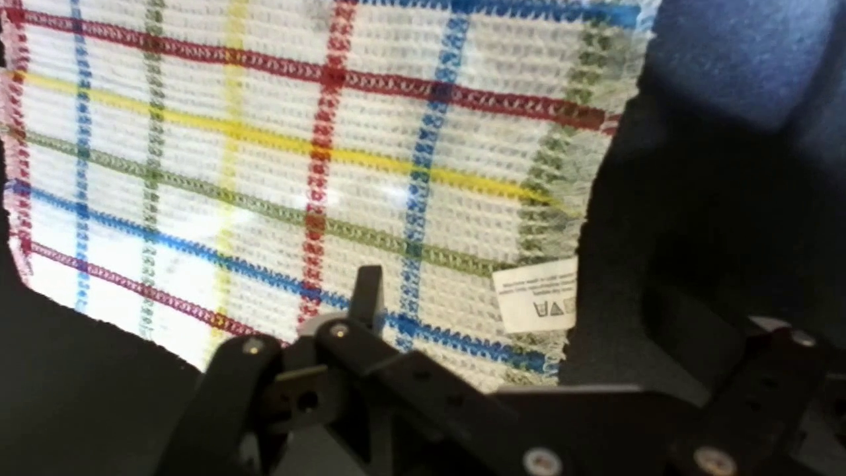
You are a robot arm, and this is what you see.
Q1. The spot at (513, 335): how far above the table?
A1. ~0.0 centimeters

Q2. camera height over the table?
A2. ~16.3 centimeters

